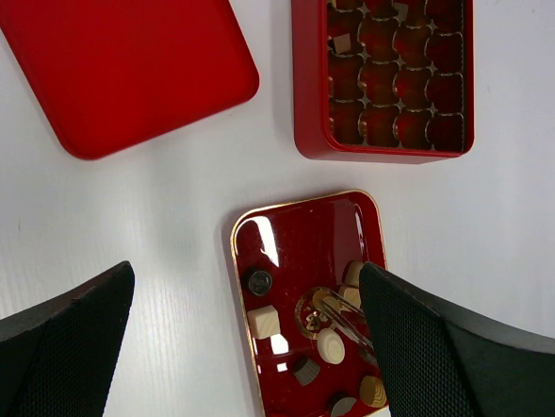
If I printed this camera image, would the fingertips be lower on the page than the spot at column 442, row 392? No
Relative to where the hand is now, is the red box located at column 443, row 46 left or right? Right
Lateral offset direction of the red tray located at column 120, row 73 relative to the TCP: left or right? Left
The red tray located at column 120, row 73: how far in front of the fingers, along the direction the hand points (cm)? 22.0 cm
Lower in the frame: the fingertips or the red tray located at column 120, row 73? The fingertips
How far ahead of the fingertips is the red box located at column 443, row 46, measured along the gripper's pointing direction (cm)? 31.0 cm
